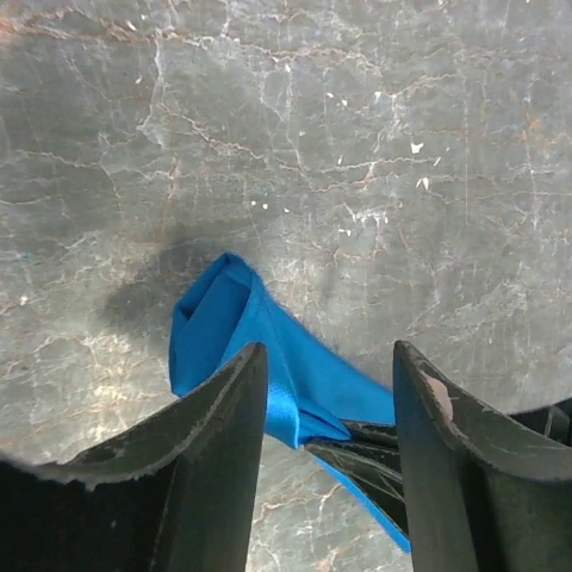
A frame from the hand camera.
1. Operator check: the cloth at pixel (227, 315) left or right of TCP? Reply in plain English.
I'd say left.
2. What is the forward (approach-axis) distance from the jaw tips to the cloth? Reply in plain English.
Estimated 54 millimeters.
